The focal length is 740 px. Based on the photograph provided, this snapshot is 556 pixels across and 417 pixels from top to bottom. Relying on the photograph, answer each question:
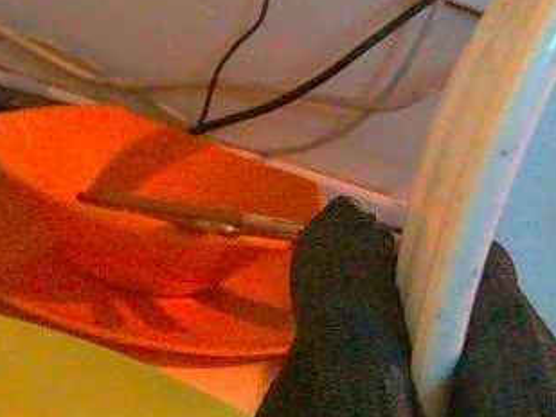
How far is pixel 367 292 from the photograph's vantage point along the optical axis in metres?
0.07

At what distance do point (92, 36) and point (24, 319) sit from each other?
0.28m

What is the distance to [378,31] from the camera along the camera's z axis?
0.53m

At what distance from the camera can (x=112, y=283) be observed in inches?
14.72

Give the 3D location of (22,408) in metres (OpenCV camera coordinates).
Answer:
(-0.093, 0.074, 0.272)

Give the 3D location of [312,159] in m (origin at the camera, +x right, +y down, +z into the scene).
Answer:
(0.028, -0.038, 0.584)

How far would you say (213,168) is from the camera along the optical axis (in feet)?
1.55

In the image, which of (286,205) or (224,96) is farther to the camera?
(224,96)

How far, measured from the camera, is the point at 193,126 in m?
0.56

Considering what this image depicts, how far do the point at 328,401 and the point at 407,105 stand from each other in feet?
1.71

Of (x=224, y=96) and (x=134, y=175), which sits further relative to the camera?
(x=224, y=96)

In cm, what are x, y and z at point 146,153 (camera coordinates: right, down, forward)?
(-8.2, -3.3, 46.9)

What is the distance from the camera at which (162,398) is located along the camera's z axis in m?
0.29

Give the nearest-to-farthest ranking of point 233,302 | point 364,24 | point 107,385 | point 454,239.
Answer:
point 454,239
point 107,385
point 233,302
point 364,24

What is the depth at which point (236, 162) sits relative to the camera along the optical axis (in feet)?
1.55

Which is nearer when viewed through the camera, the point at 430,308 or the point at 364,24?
the point at 430,308

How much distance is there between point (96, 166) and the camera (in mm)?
449

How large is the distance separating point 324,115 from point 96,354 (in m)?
0.32

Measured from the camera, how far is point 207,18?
54.5cm

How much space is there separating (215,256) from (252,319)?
0.06m

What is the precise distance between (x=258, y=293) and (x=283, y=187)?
0.233 feet

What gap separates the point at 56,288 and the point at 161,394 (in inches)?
3.56

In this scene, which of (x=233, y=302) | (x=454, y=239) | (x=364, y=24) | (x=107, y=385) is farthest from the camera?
(x=364, y=24)
